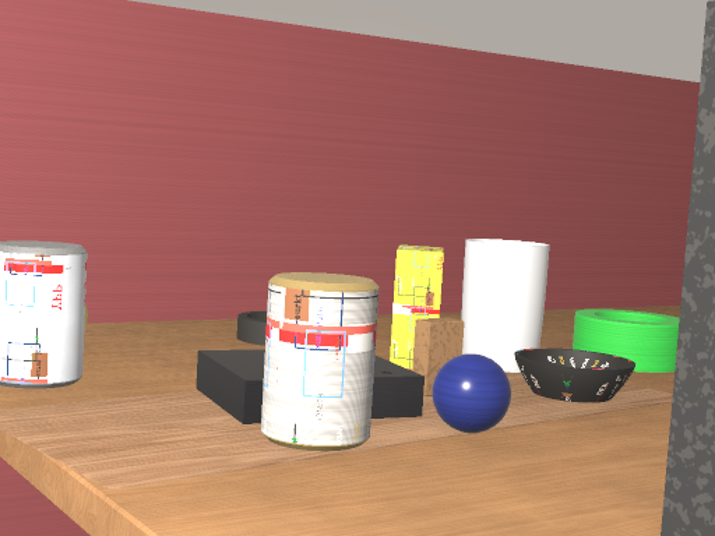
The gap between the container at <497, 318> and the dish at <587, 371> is 4.4 cm.
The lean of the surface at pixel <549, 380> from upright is 30 degrees.
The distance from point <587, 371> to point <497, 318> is 15.2 cm.
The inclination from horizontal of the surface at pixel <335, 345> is 90 degrees.
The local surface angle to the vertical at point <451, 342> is 0 degrees.
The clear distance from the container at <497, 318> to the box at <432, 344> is 11.1 cm.
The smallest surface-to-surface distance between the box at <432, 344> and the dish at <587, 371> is 5.2 cm.
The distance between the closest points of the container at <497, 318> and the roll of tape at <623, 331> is 6.6 cm.
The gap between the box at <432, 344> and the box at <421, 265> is 8.0 cm.
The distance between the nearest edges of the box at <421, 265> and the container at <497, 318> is 2.1 cm.
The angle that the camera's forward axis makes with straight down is 85 degrees.
